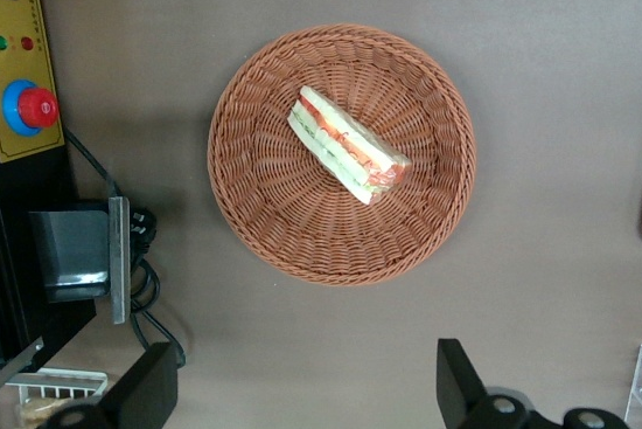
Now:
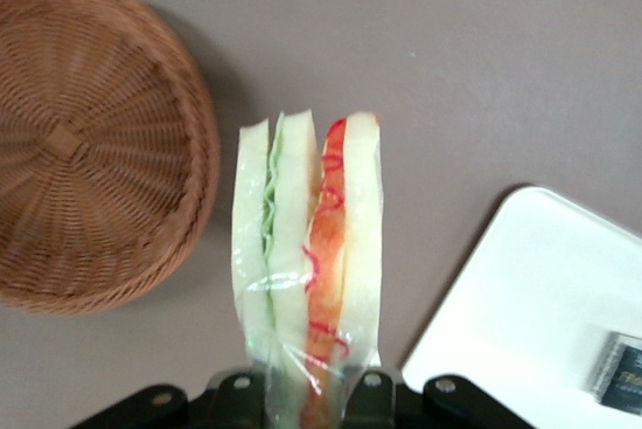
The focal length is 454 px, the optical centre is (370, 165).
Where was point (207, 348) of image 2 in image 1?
[490, 271]
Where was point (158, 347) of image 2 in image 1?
[453, 285]
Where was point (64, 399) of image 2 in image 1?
[400, 349]
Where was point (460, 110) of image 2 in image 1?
[618, 4]
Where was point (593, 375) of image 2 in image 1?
out of view
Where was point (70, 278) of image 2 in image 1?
[385, 252]
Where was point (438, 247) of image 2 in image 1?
[639, 118]
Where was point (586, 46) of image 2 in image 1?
out of view
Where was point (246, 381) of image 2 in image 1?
on the gripper
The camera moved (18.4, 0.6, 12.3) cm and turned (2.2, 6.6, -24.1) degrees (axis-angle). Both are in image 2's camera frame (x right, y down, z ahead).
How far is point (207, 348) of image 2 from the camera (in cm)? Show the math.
Match in image 1: (490, 271)
Lens distortion: small
Without the rotation = (490, 271) rotated by (-2.2, -6.6, 24.1) degrees = (382, 316)
Shift in x = 382 − 207 = 175 px
Pixels from centre = 382 − 370 = 12 px
Depth = (focal length × move right − pixels from centre × move ahead) ÷ shift = (454 × 18.4 − 12 × 12.3) ÷ 175 = (8353.6 − 147.6) ÷ 175 = 8206 ÷ 175 = 46.9 cm
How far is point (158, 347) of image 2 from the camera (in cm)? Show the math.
Match in image 1: (453, 285)
Lens distortion: small
Without the rotation = (453, 285) rotated by (-2.2, -6.6, 24.1) degrees = (342, 315)
Shift in x = 342 − 158 = 184 px
Pixels from centre = 342 − 370 = -28 px
Depth = (focal length × move right − pixels from centre × move ahead) ÷ shift = (454 × 18.4 − (-28) × 12.3) ÷ 184 = (8353.6 − (-344.4)) ÷ 184 = 8698 ÷ 184 = 47.3 cm
